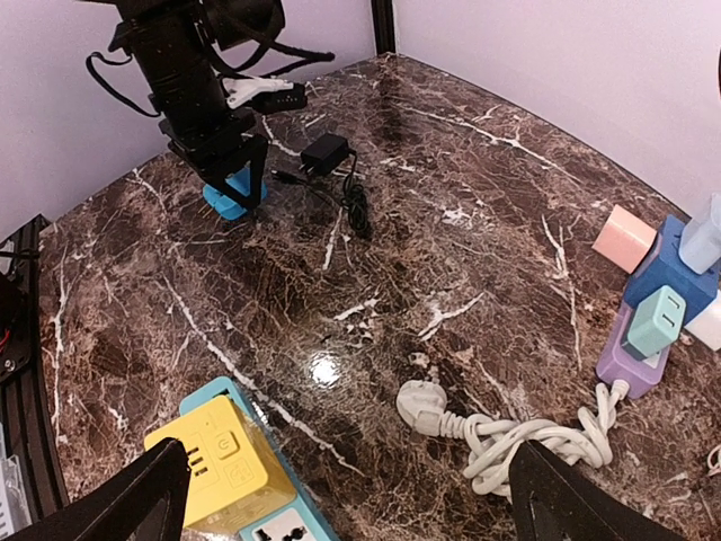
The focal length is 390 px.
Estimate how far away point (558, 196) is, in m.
0.380
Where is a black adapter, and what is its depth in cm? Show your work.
Position in the image: (329, 150)
Edge pixels: (304, 171), (345, 137)
Size in pixels = sqrt((345 - 304)^2 + (171 - 137)^2) = 53 px
True size ≈ 6.3 cm
Depth = focal length * true size / size in pixels = 390 * 6.3 / 53 = 46.4 cm
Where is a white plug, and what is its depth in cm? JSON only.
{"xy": [423, 404], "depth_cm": 24.0}
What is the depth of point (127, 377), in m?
0.309
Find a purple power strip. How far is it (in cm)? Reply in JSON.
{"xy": [626, 371], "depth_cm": 23.0}
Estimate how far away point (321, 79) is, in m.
0.610
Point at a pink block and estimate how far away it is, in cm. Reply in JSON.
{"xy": [623, 238], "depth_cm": 25.0}
